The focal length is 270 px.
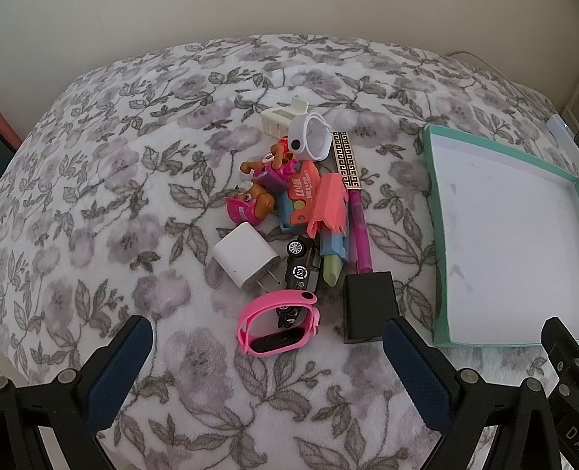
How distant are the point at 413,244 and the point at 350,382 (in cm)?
13.6

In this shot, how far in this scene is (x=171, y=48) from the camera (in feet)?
1.599

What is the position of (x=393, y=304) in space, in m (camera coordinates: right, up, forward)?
(0.080, -0.052, 0.192)

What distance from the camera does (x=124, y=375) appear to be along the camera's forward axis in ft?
0.241

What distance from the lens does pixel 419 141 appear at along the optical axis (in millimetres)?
295

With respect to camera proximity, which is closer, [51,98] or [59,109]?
[59,109]

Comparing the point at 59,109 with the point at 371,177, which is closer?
the point at 371,177

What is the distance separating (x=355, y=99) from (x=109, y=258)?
37.2 cm

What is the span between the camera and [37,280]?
248 mm

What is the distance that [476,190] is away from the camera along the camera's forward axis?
0.259 metres

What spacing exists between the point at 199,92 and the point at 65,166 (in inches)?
10.42

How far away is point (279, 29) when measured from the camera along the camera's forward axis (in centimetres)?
45.8

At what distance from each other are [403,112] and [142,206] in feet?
1.159

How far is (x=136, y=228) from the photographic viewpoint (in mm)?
269

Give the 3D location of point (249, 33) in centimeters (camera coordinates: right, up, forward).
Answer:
(-7.7, 44.1, 47.1)

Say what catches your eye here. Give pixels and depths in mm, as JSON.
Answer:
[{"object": "purple pen", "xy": [361, 229], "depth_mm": 227}, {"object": "orange toy gun", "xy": [322, 203], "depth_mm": 206}, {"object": "white plug adapter", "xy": [245, 258], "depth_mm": 218}, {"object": "pink watch", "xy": [277, 324], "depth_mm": 199}, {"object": "black charger block", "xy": [369, 305], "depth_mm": 193}, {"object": "toy car", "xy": [300, 272], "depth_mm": 206}]

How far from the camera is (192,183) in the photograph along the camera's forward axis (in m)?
0.292

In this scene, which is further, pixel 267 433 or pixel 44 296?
pixel 44 296
